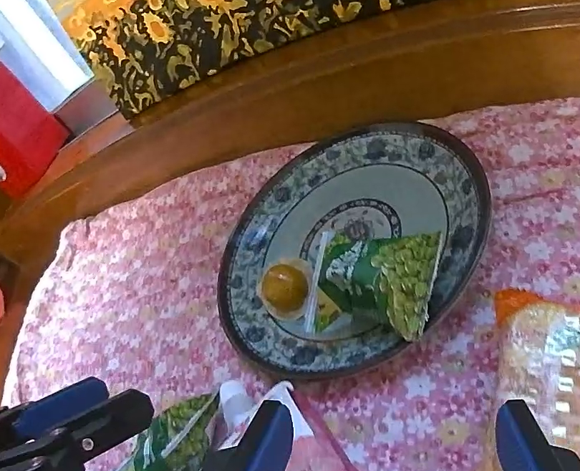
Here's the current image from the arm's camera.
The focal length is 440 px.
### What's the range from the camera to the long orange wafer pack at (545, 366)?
about 13.7 cm

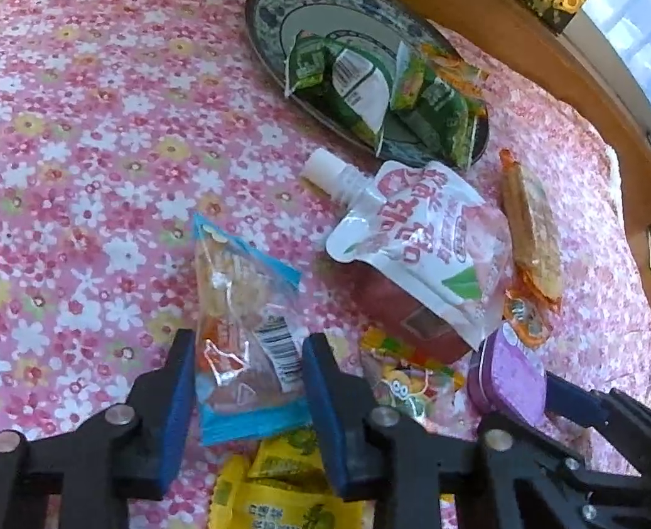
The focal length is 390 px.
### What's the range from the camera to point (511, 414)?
about 16.0 cm

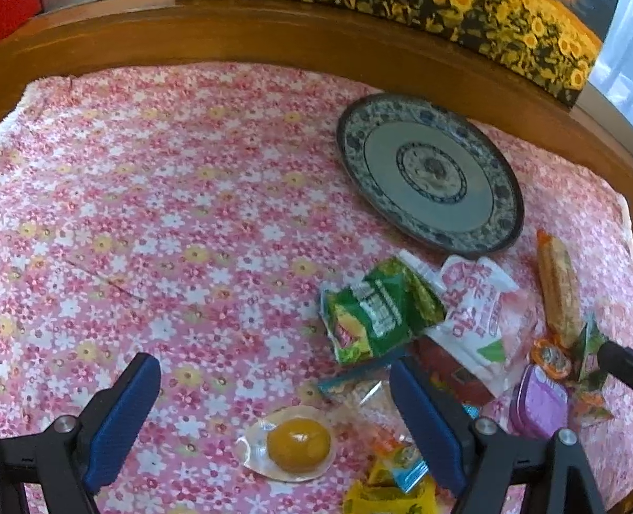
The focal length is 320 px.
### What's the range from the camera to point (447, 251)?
about 19.9 cm

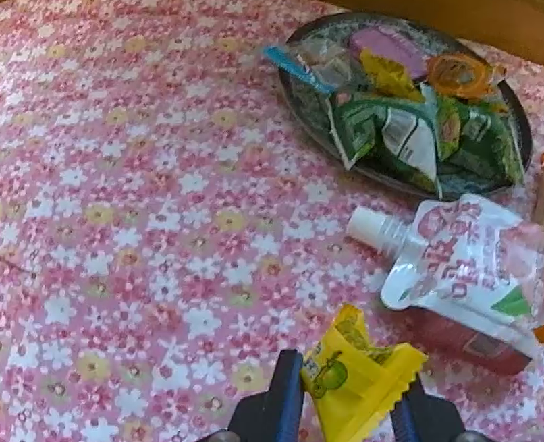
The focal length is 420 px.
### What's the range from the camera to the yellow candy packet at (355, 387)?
about 9.3 cm

